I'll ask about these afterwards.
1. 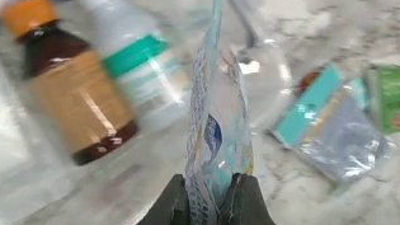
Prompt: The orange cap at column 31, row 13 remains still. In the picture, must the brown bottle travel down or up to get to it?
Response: up

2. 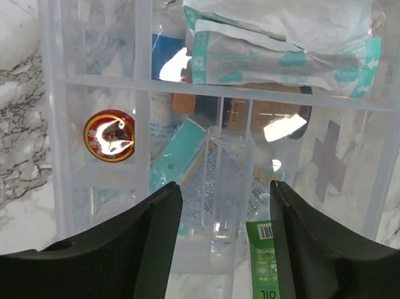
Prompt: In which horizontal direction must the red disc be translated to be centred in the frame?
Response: right

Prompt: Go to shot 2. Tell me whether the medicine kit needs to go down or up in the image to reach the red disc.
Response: down

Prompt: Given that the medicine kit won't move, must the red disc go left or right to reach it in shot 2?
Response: right

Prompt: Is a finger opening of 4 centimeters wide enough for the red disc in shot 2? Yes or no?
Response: yes

